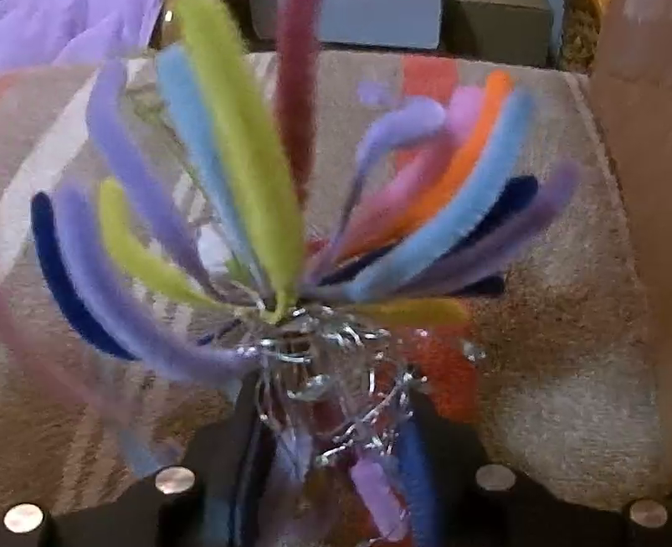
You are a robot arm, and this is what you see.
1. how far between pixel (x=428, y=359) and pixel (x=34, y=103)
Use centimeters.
28.3 centimeters.
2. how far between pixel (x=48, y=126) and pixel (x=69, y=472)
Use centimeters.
20.7 centimeters.
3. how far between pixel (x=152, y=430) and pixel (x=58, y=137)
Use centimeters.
18.7 centimeters.
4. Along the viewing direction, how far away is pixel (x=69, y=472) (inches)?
5.7 inches.
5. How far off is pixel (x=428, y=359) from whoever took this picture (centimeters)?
16.8 centimeters.
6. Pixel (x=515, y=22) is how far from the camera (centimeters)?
61.3 centimeters.
